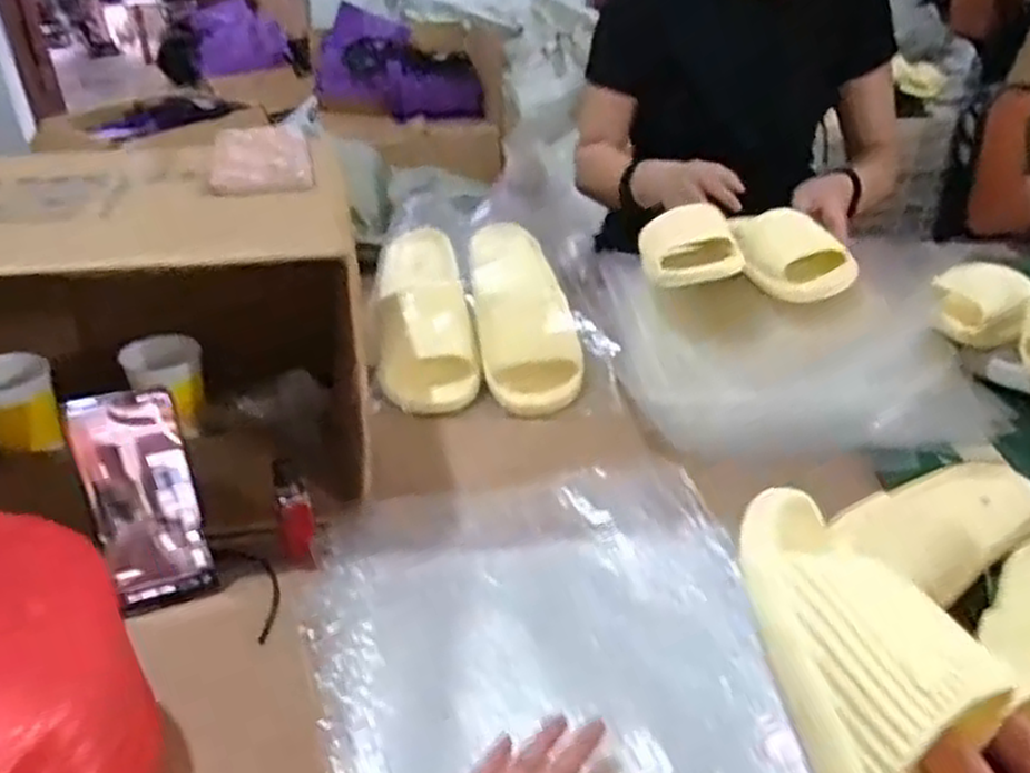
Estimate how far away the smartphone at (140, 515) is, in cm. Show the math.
Edges: (111, 392), (174, 601)
Physical size across the line of sight ≈ 16.0 cm
Size in pixels = √((174 - 111)² + (601 - 392)²) = 218 px
Focal length ≈ 890 px
Distance from the camera = focal length · physical size / size in pixels = 890 · 16.0 / 218 = 65.3 cm
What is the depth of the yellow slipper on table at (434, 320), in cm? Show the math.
Edges: (407, 231), (438, 415)
Physical size across the line of sight ≈ 19.9 cm
Size in pixels = √((438 - 407)² + (415 - 231)²) = 187 px
Distance from the camera = focal length · physical size / size in pixels = 890 · 19.9 / 187 = 94.7 cm
